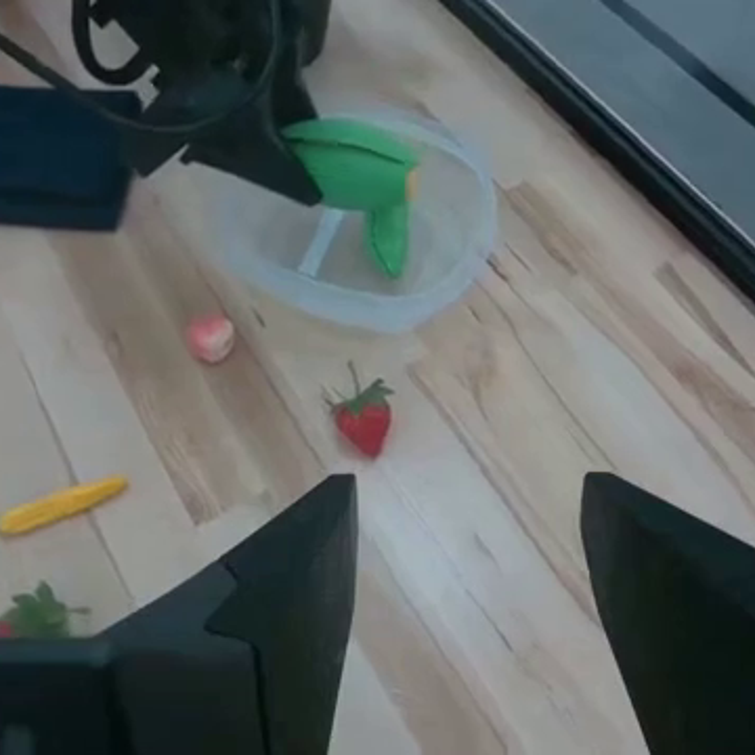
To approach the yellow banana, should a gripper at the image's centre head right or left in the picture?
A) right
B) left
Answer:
B
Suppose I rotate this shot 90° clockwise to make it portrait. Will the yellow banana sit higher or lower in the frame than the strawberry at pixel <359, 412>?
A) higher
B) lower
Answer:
A
